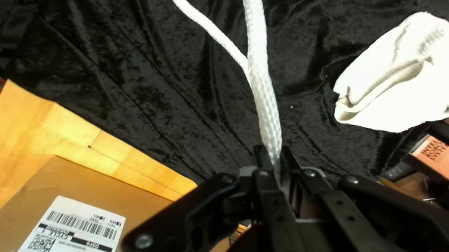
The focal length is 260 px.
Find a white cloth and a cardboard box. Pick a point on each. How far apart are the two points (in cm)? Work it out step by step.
White cloth: at (391, 86), depth ≈ 37.1 cm
Cardboard box: at (66, 179), depth ≈ 41.6 cm
Difference in the image plane ≈ 51.7 cm
Depth difference = 41.6 - 37.1 = 4.5 cm
Straight-line distance = √(difference in the image plane² + depth difference²) = √(51.7² + 4.5²) = 51.9 cm
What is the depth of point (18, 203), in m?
0.343
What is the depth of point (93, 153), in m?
0.448
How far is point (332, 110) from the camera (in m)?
0.432
